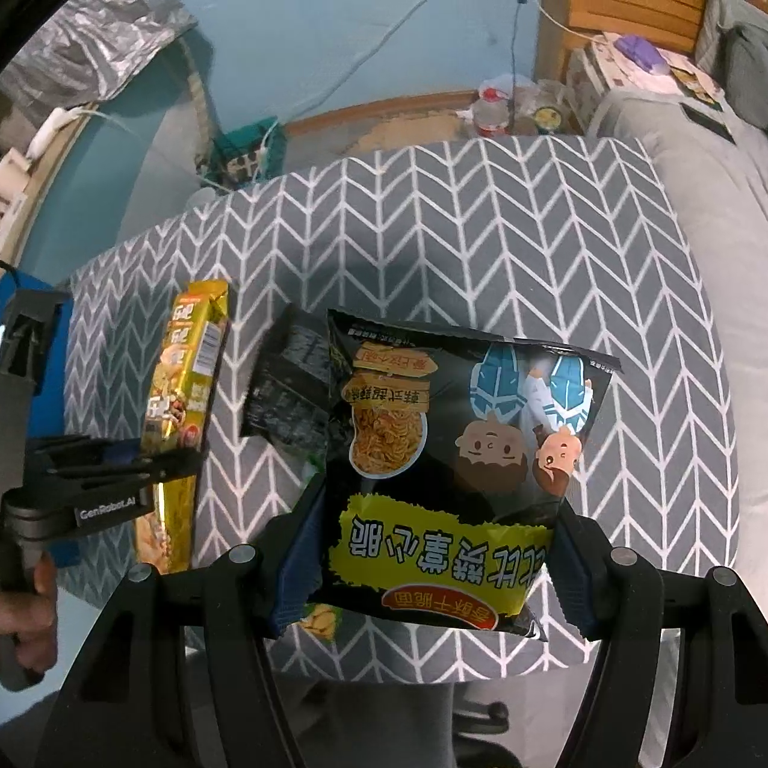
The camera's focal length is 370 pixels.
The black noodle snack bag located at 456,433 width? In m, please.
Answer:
0.064
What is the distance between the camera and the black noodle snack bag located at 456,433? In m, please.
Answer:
0.091
